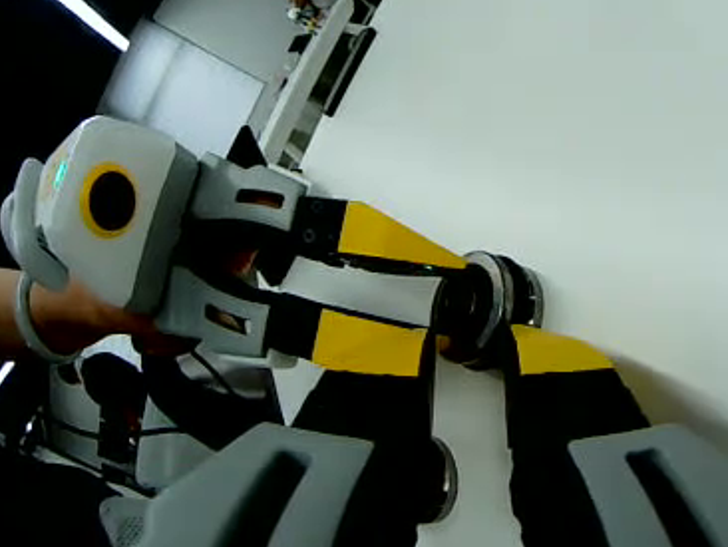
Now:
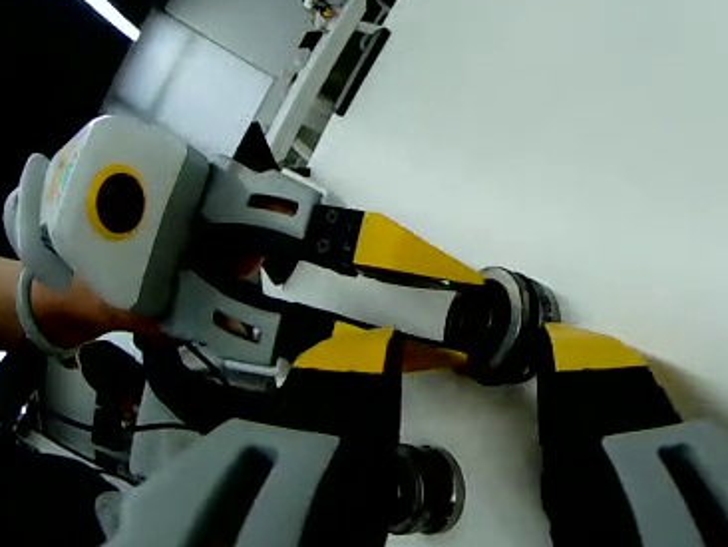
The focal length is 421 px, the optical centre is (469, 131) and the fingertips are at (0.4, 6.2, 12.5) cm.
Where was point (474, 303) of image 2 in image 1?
[458, 287]
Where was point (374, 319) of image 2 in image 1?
[364, 307]
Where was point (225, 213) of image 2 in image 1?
[215, 209]
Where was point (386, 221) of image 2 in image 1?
[370, 210]
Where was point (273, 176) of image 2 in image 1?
[259, 170]
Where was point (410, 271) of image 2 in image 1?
[394, 257]
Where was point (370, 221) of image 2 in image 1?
[354, 210]
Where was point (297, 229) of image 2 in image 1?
[283, 221]
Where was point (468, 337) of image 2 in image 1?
[452, 321]
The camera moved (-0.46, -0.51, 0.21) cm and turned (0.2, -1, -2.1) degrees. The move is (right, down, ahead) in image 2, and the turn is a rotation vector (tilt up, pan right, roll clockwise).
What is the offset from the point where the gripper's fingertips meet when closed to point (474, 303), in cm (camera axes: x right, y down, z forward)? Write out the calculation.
In image 1: (458, 287)
Lens distortion: too large to triangulate
Estimated depth ≈ 13.9 cm
Right of the camera ≈ 0.2 cm
Down from the camera ≈ 6.0 cm
Offset = (right, down, depth) - fingertips = (0.2, 6.0, 13.9) - (0.4, 6.2, 12.5) = (-0.2, -0.2, 1.4) cm
If I closed now, would that point be between the fingertips? maybe
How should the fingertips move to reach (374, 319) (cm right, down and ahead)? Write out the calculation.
In image 1: (364, 307)
Lens distortion: too large to triangulate
Estimated depth ≈ 23.3 cm
Right of the camera ≈ -5.7 cm
Down from the camera ≈ 11.4 cm
Offset = (right, down, depth) - fingertips = (-5.7, 11.4, 23.3) - (0.4, 6.2, 12.5) = (-6.1, 5.2, 10.8) cm
If I closed now, would that point be between the fingertips? no
